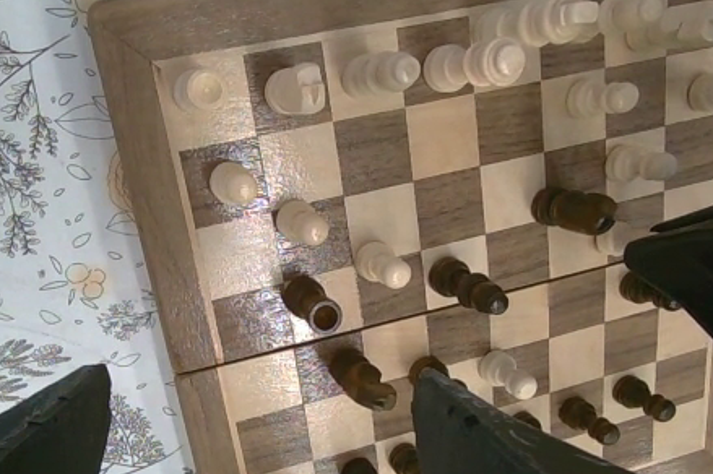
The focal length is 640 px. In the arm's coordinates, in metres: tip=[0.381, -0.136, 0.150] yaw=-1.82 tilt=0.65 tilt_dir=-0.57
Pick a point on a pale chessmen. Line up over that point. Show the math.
Pale chessmen: pixel (496, 62)
Spot straight below the gripper: (196, 279)
Gap right in the image: about 0.093 m
Gap up in the image: about 0.080 m
Image right, in the arm's axes = (cos(yaw), sin(yaw)) = (cos(-1.82), sin(-1.82)) = (-0.247, -0.969)
Image up, in the arm's axes = (-sin(yaw), cos(yaw)) = (0.969, -0.247)
Move = gap right * image right + gap up * image up = 0.093 * (-0.247, -0.969) + 0.080 * (0.969, -0.247) = (0.055, -0.110) m
Target = tip + move = (0.381, -0.136) + (0.055, -0.110) = (0.436, -0.246) m
Distance to move = sqrt(0.055^2 + (-0.110)^2) = 0.123 m
Lined up already (within 0.02 m)? 0.123 >= 0.02, so no
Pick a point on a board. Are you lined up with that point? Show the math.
Board: pixel (427, 172)
Spot straight below the gripper: (196, 279)
Gap right in the image: about 0.096 m
Gap up in the image: about 0.041 m
Image right, in the arm's axes = (cos(yaw), sin(yaw)) = (cos(-1.82), sin(-1.82)) = (-0.247, -0.969)
Image up, in the arm's axes = (-sin(yaw), cos(yaw)) = (0.969, -0.247)
Move = gap right * image right + gap up * image up = 0.096 * (-0.247, -0.969) + 0.041 * (0.969, -0.247) = (0.016, -0.103) m
Target = tip + move = (0.381, -0.136) + (0.016, -0.103) = (0.397, -0.239) m
Distance to move = sqrt(0.016^2 + (-0.103)^2) = 0.104 m
Lined up (within 0.02 m)? 0.104 >= 0.02, so no
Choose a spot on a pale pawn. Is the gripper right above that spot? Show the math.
Pale pawn: pixel (377, 262)
Spot straight below the gripper: (196, 279)
Gap right in the image: about 0.069 m
Gap up in the image: about 0.007 m
Image right, in the arm's axes = (cos(yaw), sin(yaw)) = (cos(-1.82), sin(-1.82)) = (-0.247, -0.969)
Image up, in the arm's axes = (-sin(yaw), cos(yaw)) = (0.969, -0.247)
Move = gap right * image right + gap up * image up = 0.069 * (-0.247, -0.969) + 0.007 * (0.969, -0.247) = (-0.010, -0.069) m
Target = tip + move = (0.381, -0.136) + (-0.010, -0.069) = (0.371, -0.205) m
Distance to move = sqrt((-0.010)^2 + (-0.069)^2) = 0.070 m
Lined up (within 0.02 m)? 0.070 >= 0.02, so no
